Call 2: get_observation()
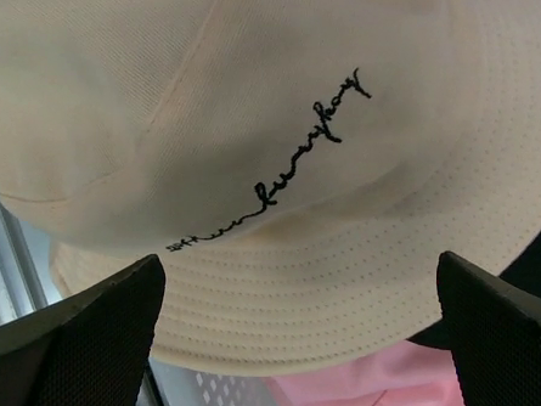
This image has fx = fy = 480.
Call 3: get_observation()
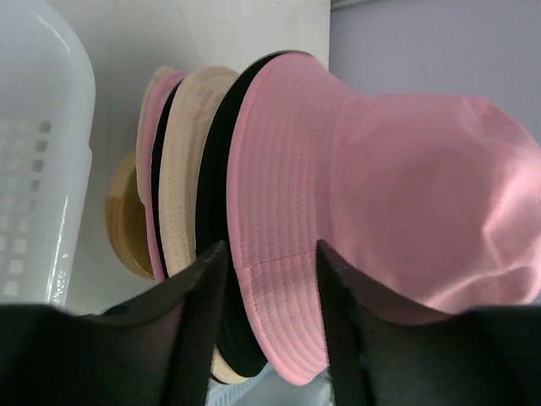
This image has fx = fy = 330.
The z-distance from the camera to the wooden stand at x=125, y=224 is 322 mm.
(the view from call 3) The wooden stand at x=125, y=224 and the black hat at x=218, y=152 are 169 mm apart.
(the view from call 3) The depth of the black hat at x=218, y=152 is 205 mm.
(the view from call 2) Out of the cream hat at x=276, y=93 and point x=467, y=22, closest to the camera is the cream hat at x=276, y=93.
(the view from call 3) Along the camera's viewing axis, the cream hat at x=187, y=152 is 207 mm out.
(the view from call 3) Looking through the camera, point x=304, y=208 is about 195 mm away.
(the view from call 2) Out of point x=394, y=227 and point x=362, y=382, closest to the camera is point x=394, y=227.
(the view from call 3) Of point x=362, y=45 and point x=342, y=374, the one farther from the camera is point x=362, y=45.
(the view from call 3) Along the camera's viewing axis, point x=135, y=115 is 309 mm out.
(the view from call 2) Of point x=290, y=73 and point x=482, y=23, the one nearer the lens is point x=290, y=73.
